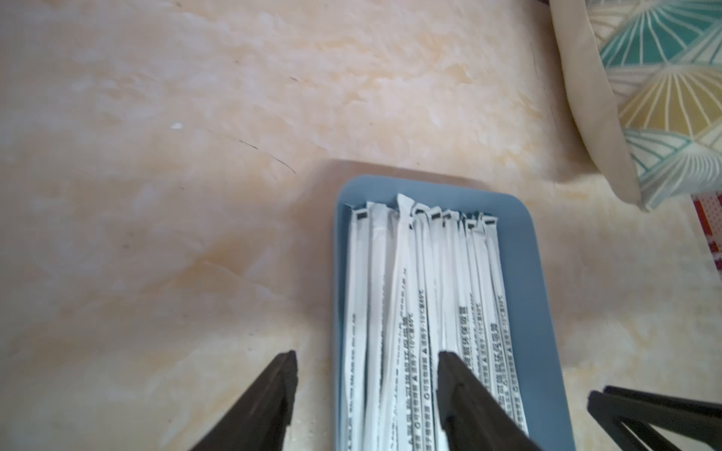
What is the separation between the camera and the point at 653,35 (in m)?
0.256

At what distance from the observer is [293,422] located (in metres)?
0.161

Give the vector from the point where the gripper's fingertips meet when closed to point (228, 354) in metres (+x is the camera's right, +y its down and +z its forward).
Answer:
(-0.084, 0.026, 0.062)

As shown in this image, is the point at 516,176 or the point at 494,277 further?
the point at 516,176

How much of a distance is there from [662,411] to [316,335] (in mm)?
226

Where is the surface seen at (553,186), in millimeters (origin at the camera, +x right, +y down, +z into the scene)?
(237, -42, 315)

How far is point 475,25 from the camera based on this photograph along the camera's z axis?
335 millimetres

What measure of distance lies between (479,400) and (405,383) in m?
0.134

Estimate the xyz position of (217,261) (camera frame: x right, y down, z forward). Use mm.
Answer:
(-96, 24, 167)

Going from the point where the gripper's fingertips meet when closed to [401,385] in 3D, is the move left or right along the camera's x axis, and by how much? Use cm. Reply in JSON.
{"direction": "right", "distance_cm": 2.8}

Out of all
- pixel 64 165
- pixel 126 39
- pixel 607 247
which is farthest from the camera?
pixel 607 247

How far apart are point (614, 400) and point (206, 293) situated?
0.960 feet

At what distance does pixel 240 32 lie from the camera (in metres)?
0.211

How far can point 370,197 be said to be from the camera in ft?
0.668

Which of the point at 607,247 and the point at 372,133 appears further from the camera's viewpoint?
the point at 607,247

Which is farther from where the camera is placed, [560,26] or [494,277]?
[560,26]

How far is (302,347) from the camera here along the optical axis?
17.3 centimetres

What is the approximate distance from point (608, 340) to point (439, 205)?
0.259 m

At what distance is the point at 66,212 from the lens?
14.5cm

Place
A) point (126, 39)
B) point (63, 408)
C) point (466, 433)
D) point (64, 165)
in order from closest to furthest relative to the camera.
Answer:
point (466, 433) → point (63, 408) → point (64, 165) → point (126, 39)

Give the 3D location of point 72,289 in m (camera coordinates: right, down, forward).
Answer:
(-0.160, 0.034, 0.139)

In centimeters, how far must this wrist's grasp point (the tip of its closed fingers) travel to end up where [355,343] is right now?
8.9

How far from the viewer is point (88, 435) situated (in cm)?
12.9

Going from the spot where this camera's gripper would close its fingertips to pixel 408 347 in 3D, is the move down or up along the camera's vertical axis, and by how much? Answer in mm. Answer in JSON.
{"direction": "down", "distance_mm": 38}

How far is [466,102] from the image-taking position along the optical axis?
11.53 inches

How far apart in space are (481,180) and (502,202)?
4.8cm

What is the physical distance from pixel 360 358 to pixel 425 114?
22.6 cm
